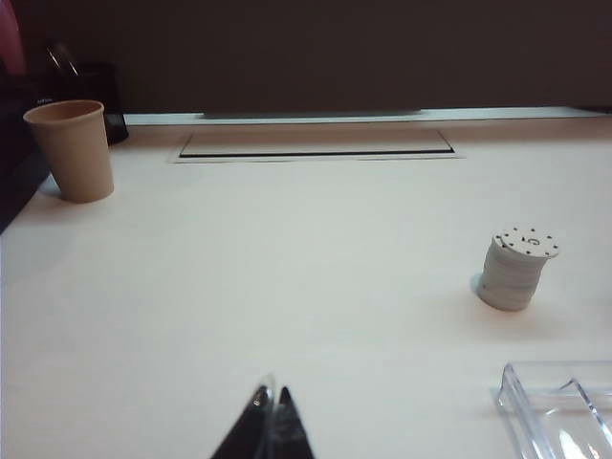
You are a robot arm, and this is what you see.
How far is the paper cup @ (70, 149) from me, looking through this camera, in cm?
44.2 centimeters
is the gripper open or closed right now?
it looks closed, with the tips together at the bottom of the view.
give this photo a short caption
a few items spread across a white tabletop
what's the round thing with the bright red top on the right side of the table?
its top is white with dark dots, not red
